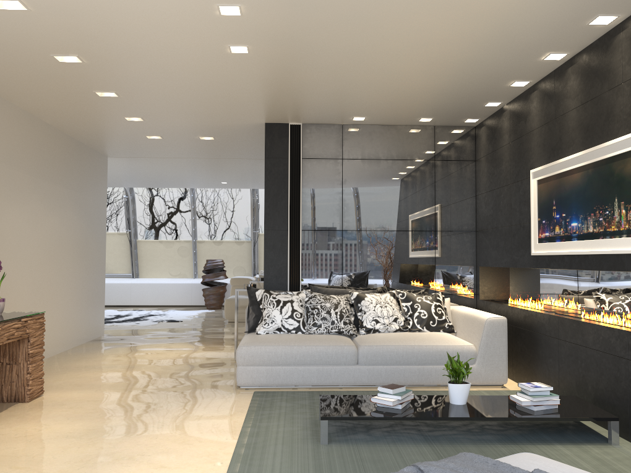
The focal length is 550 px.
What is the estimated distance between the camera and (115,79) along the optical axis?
5101mm

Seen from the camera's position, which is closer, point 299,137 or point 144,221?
point 299,137

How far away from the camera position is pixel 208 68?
4.81m

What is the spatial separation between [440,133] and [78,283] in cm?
537

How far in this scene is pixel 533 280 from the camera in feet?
19.7

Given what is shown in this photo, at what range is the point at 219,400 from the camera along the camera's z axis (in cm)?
477

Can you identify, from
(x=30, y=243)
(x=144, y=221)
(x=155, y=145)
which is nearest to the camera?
(x=30, y=243)

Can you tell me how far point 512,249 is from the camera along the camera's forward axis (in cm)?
566

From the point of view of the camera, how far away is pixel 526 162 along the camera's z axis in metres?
5.35

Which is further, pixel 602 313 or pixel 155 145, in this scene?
pixel 155 145

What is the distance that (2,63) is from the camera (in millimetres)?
4711

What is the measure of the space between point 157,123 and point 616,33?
500 centimetres

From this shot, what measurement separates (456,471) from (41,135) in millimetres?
6336

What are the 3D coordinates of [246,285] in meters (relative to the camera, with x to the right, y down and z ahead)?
(-0.85, 0.61, 6.74)

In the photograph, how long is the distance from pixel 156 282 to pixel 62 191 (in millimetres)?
7096

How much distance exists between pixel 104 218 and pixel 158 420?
17.9ft

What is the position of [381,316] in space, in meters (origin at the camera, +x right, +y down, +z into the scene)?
(0.70, 0.86, 5.86)

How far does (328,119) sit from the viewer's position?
6503 millimetres

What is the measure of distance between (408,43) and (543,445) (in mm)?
3036

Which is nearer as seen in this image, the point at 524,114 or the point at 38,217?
the point at 524,114

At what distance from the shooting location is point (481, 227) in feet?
21.6

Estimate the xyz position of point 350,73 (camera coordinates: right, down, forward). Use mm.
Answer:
(314, -1460, 4924)

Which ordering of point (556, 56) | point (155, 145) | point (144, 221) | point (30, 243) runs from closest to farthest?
1. point (556, 56)
2. point (30, 243)
3. point (155, 145)
4. point (144, 221)
